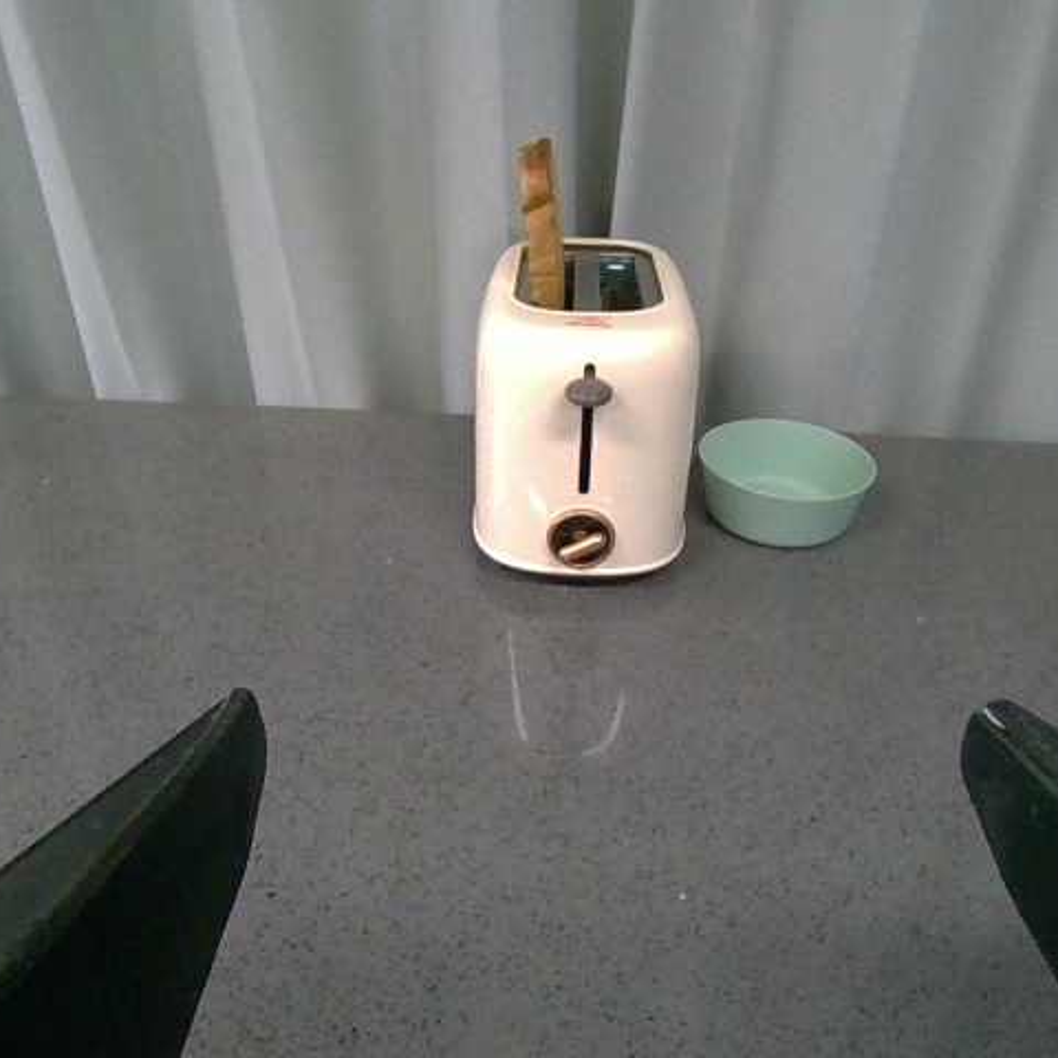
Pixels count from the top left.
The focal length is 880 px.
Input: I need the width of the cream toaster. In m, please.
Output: 0.123
